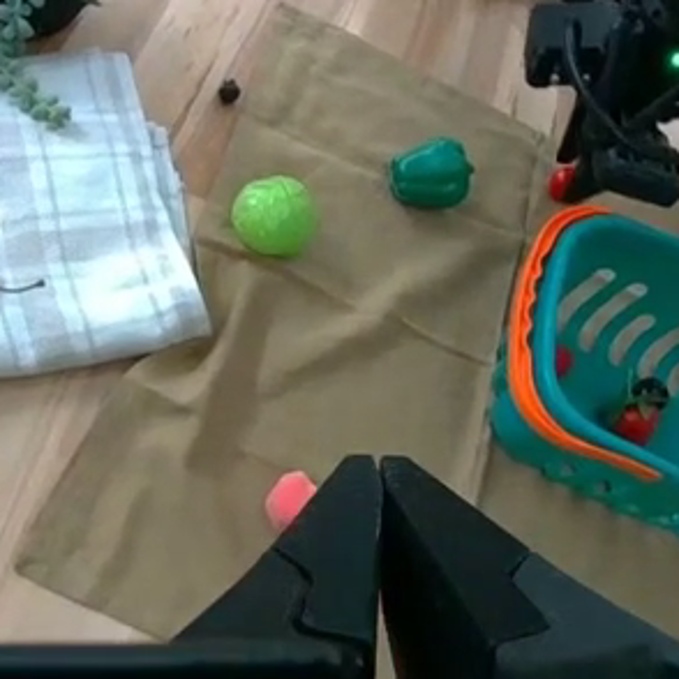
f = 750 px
Width of the green pepper near (433, 172) greater than 28 mm? (Y/N) Y
